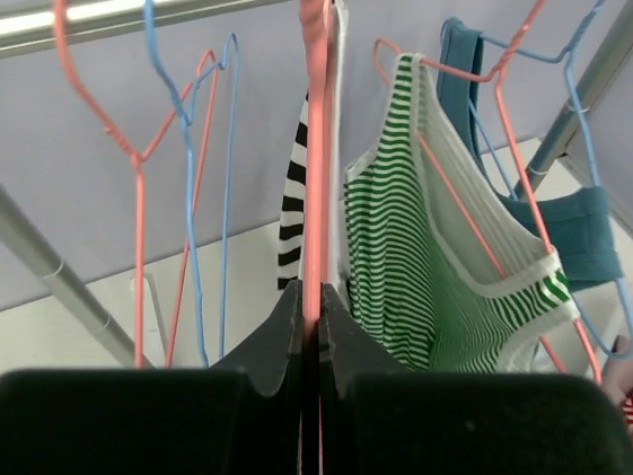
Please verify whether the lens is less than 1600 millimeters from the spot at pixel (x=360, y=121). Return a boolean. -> true
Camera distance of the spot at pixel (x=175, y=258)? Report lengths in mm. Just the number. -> 727
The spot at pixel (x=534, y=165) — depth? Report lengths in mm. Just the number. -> 494
